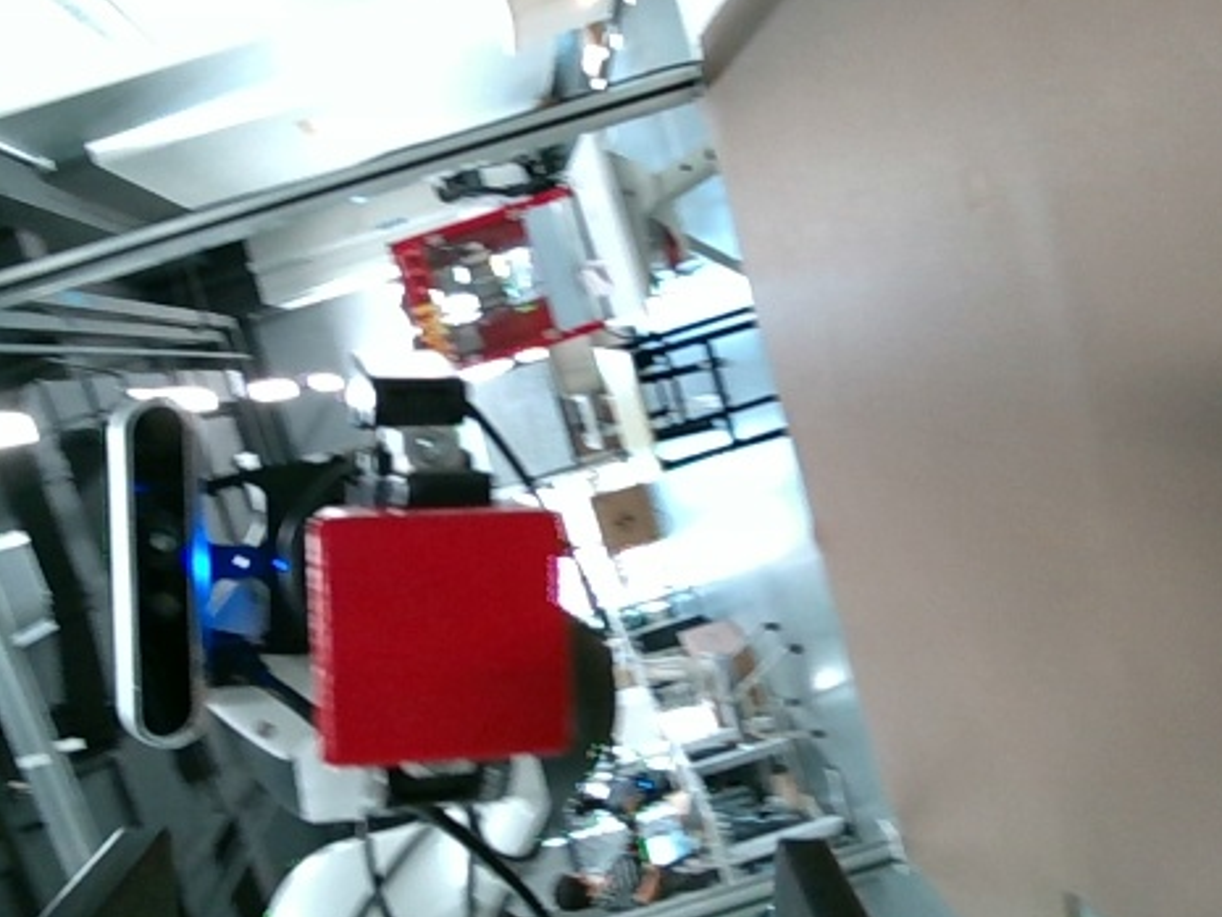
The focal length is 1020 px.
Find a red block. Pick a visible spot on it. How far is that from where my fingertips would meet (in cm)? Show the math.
Where the fingertips would meet: pixel (484, 860), depth ≈ 16.4 cm
Red block: pixel (442, 663), depth ≈ 21.6 cm
Forward = object depth - fingertip depth = 21.6 - 16.4 = 5.2 cm
Right of the fingertips ≈ -1.2 cm
Down from the fingertips ≈ -2.3 cm
Distance = √(forward² + right² + down²) = √(5.2² + (-1.2)² + (-2.3)²) = 5.8 cm
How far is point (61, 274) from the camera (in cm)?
135.3
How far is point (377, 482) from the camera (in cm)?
32.8
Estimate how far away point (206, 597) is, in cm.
35.8
